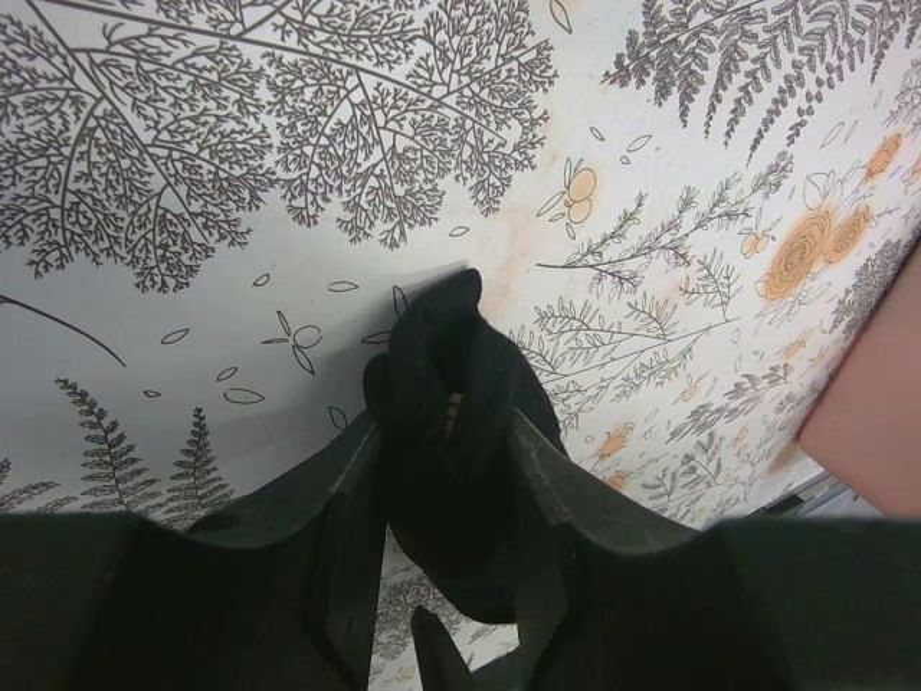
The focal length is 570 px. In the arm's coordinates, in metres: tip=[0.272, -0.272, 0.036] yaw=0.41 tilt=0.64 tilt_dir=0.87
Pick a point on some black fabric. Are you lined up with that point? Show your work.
Black fabric: pixel (446, 351)
Going straight down, the gripper lands at: (444, 418)
Gap right in the picture ~ 0.004 m
Gap up in the picture ~ 0.017 m
Picture right, in the arm's axes = (cos(yaw), sin(yaw)) = (cos(0.41), sin(0.41)) = (0.917, 0.399)
Picture up, in the arm's axes = (-sin(yaw), cos(yaw)) = (-0.399, 0.917)
Move = gap right * picture right + gap up * picture up = 0.004 * (0.917, 0.399) + 0.017 * (-0.399, 0.917) = (-0.003, 0.017) m
New position = tip + move = (0.272, -0.272) + (-0.003, 0.017) = (0.269, -0.255) m
Distance to move = sqrt((-0.003)**2 + 0.017**2) = 0.017 m
Lined up (within 0.02 m)? 0.017 < 0.02, so yes
